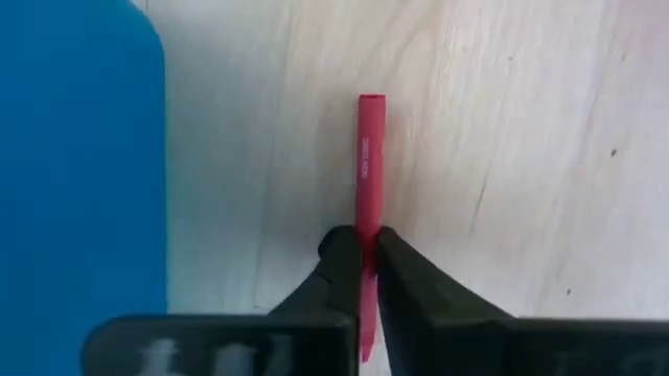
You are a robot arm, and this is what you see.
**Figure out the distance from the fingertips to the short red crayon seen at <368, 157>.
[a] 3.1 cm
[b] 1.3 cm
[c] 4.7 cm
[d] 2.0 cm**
[a] 3.1 cm

